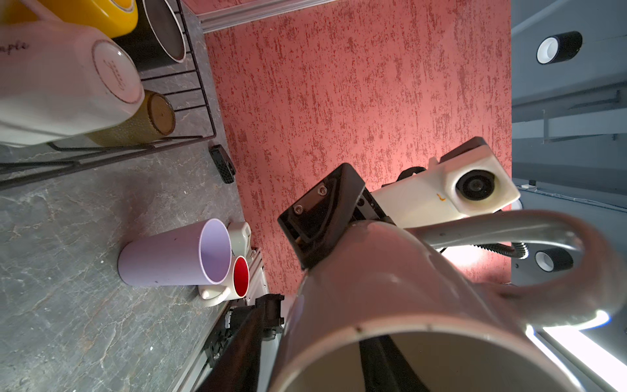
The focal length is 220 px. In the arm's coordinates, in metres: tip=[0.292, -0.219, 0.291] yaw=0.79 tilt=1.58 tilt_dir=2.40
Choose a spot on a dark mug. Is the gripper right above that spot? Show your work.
Dark mug: at (153, 44)
Spot straight below the gripper: left of the image
Error right in the image: about -0.166 m (as if seen from straight overhead; perspective puts the point's pixel right of the landing spot)
Error up in the image: about 0.255 m
Image right, in the arm's axes = (cos(yaw), sin(yaw)) = (cos(0.79), sin(0.79)) = (0.704, 0.710)
Image up, in the arm's axes = (-sin(yaw), cos(yaw)) = (-0.710, 0.704)
Move = error right * image right + error up * image up = -0.166 * (0.704, 0.710) + 0.255 * (-0.710, 0.704) = (-0.298, 0.062) m
New position = tip + move = (0.292, -0.219) + (-0.298, 0.062) = (-0.006, -0.157) m
Length of the move = sqrt((-0.298)^2 + 0.062^2) = 0.304 m
Lined up (within 0.02 m)? 0.304 >= 0.02, so no
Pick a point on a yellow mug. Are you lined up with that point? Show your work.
Yellow mug: at (109, 15)
Spot straight below the gripper: left of the image
Error right in the image: about -0.179 m (as if seen from straight overhead; perspective puts the point's pixel right of the landing spot)
Error up in the image: about 0.195 m
Image right, in the arm's axes = (cos(yaw), sin(yaw)) = (cos(0.79), sin(0.79)) = (0.704, 0.710)
Image up, in the arm's axes = (-sin(yaw), cos(yaw)) = (-0.710, 0.704)
Move = error right * image right + error up * image up = -0.179 * (0.704, 0.710) + 0.195 * (-0.710, 0.704) = (-0.264, 0.010) m
New position = tip + move = (0.292, -0.219) + (-0.264, 0.010) = (0.028, -0.209) m
Length of the move = sqrt((-0.264)^2 + 0.010^2) = 0.264 m
Lined up (within 0.02 m)? 0.264 >= 0.02, so no
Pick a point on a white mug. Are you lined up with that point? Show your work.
White mug: at (232, 289)
Spot straight below the gripper: left of the image
Error right in the image: about 0.226 m
Error up in the image: about 0.270 m
Image right, in the arm's axes = (cos(yaw), sin(yaw)) = (cos(0.79), sin(0.79)) = (0.704, 0.710)
Image up, in the arm's axes = (-sin(yaw), cos(yaw)) = (-0.710, 0.704)
Move = error right * image right + error up * image up = 0.226 * (0.704, 0.710) + 0.270 * (-0.710, 0.704) = (-0.033, 0.351) m
New position = tip + move = (0.292, -0.219) + (-0.033, 0.351) = (0.259, 0.132) m
Length of the move = sqrt((-0.033)^2 + 0.351^2) = 0.353 m
Lined up (within 0.02 m)? 0.353 >= 0.02, so no
